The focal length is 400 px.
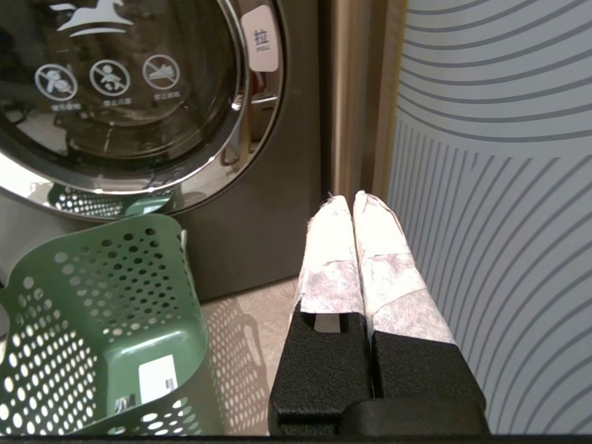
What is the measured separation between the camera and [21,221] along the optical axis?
0.724 meters

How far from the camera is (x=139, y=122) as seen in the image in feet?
2.189

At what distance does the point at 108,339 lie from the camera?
0.868 meters

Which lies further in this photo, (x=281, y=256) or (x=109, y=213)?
(x=281, y=256)

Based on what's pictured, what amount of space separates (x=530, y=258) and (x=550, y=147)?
0.073 metres

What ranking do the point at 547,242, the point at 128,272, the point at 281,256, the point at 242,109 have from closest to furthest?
the point at 547,242
the point at 242,109
the point at 128,272
the point at 281,256

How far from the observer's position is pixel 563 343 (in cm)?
23.6

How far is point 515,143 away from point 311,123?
1.842 feet

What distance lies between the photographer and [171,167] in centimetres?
72.7

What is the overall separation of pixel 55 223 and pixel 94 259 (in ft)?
0.297

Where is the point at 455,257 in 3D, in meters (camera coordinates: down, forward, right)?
(0.029, 0.326, 0.132)

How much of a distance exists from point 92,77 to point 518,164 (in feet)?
1.982

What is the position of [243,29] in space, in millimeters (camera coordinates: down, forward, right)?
(-292, 610, -80)

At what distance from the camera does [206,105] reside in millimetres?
678

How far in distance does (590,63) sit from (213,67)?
565mm

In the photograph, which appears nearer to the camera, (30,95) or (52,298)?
(30,95)

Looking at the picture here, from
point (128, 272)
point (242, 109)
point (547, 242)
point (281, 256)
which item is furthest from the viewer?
point (281, 256)

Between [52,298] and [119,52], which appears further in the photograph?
[52,298]

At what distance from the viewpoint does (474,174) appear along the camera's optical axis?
275mm

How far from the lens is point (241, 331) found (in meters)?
0.904

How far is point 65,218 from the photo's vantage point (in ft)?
2.423

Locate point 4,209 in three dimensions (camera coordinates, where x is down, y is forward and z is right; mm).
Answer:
(-22, 701, -496)

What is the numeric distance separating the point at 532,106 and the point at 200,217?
672 mm
